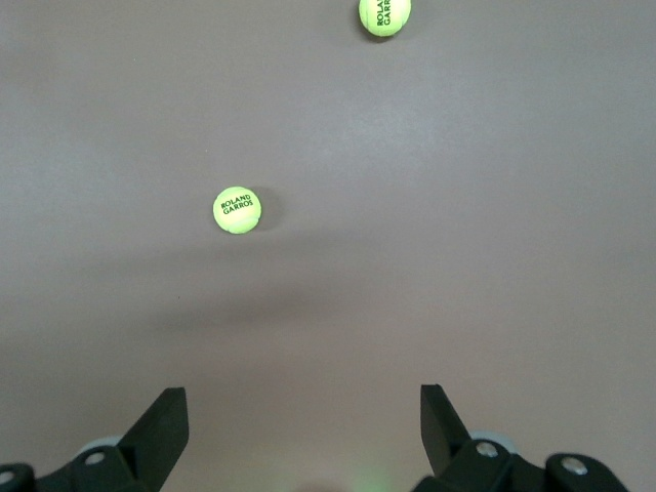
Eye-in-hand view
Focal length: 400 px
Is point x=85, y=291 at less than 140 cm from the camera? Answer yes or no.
yes
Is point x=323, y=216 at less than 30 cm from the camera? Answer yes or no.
no
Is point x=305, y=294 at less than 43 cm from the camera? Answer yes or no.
no
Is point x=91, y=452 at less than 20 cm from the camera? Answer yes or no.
yes
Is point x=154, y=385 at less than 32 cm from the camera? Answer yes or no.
no
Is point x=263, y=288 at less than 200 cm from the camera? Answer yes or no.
yes
